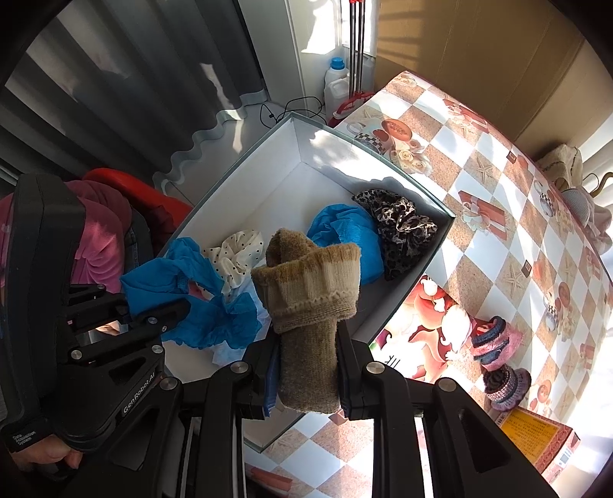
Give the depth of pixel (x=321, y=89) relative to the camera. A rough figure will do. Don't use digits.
Eighty-seven centimetres
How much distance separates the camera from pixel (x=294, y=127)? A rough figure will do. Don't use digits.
Twenty-four centimetres
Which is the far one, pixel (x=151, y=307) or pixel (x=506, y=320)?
Pixel (x=506, y=320)
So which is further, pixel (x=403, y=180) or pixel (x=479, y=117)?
Pixel (x=479, y=117)
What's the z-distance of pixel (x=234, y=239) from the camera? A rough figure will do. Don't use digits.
Twenty-seven centimetres
